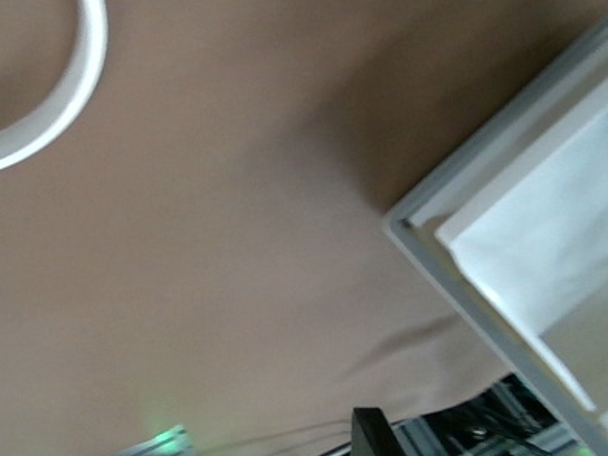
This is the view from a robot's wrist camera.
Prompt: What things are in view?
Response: A brownish surface, a curved white rim, a grey-rimmed container with a white item in it, a dark block-like part and a green-lit object are in view.

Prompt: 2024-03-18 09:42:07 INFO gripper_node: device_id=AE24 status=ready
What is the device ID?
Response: The device ID is AE24.

Prompt: What lateral correction lines the TCP up with the point at (x=523, y=269) (inches)?
Response: right by 9.0 inches

Prompt: Given the gripper's current pointing direction, how far ahead of the fingertips is the point at (x=523, y=269) (inches)?
Response: 10.2 inches

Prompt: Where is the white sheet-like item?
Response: It is inside the grey-rimmed, box-like container on the right.

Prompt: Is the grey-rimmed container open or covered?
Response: Open at the top

